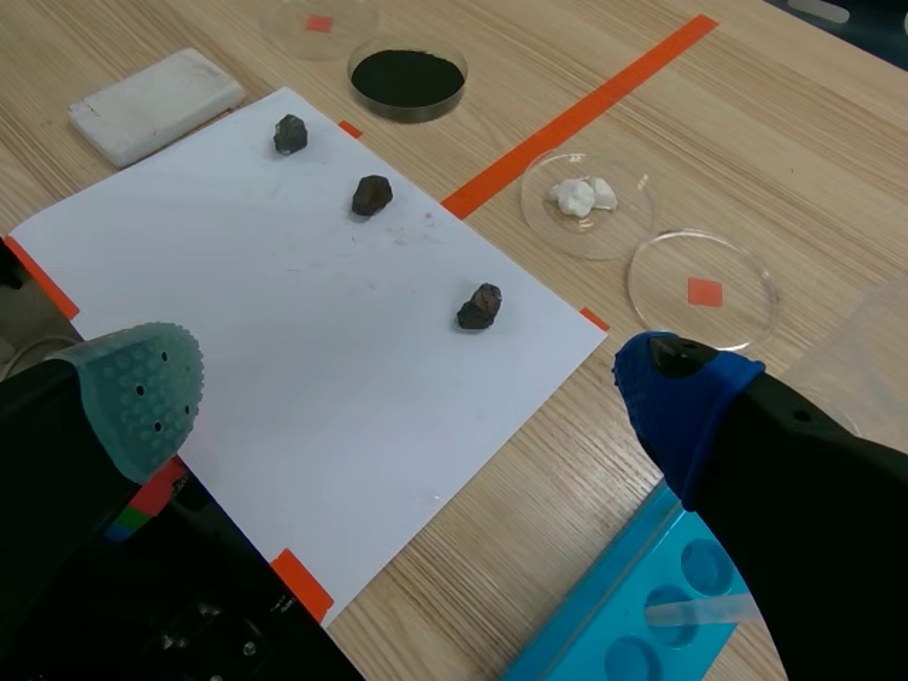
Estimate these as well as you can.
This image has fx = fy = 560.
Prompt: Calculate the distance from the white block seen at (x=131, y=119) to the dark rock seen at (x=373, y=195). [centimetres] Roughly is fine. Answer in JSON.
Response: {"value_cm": 18}

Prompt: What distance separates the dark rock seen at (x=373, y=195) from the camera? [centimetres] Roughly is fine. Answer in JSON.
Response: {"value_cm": 34}

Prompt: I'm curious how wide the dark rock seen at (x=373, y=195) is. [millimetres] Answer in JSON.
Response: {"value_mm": 24}

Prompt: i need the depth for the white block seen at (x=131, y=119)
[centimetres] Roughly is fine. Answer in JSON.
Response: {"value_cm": 36}

